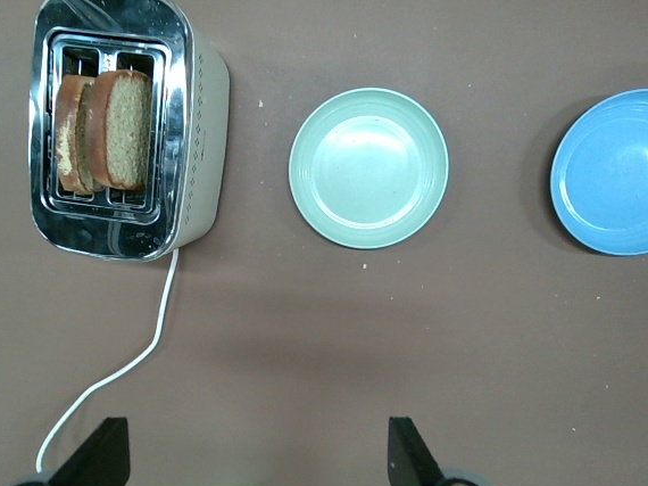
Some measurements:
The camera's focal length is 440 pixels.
Would it be wrong to say the toaster is in the right half of the picture?
=> Yes.
Suppose a robot drags the toaster a little to the left. Relative to the image, is that toward the centre or away from the centre?
=> Away from the centre.
